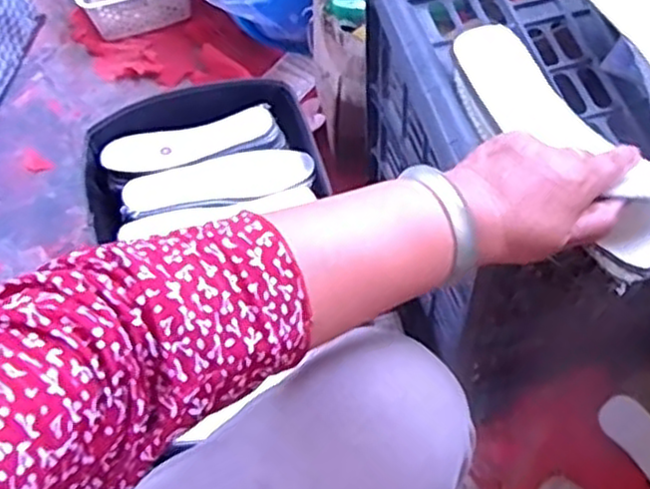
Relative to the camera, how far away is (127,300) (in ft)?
1.14

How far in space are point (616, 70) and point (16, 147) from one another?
37.07 inches

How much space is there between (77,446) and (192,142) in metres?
0.70

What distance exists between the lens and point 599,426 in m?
0.87

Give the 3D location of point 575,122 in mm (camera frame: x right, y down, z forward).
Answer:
(195, -95, 555)

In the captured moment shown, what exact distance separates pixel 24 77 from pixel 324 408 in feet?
3.43

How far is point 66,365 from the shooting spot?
0.32 metres

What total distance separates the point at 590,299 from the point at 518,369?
0.17 metres

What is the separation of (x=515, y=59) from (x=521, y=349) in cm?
34.9

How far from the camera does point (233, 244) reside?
0.39 meters

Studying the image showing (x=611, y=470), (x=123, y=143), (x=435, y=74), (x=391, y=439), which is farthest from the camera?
(x=123, y=143)

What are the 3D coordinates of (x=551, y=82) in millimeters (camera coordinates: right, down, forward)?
(182, -130, 571)

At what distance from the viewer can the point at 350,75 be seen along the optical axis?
0.93m

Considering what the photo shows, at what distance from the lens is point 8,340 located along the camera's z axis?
12.29 inches

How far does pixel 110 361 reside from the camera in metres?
0.34

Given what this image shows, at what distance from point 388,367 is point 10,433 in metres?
0.22

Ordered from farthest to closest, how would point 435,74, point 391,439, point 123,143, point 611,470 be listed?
point 123,143, point 611,470, point 435,74, point 391,439

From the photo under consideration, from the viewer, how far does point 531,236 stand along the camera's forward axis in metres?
0.43

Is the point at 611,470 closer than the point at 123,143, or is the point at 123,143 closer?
the point at 611,470

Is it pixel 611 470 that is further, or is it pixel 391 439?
pixel 611 470

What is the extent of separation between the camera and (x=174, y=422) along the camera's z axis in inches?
14.38

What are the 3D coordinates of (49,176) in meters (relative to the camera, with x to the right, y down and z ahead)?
(-0.431, -0.109, 1.172)
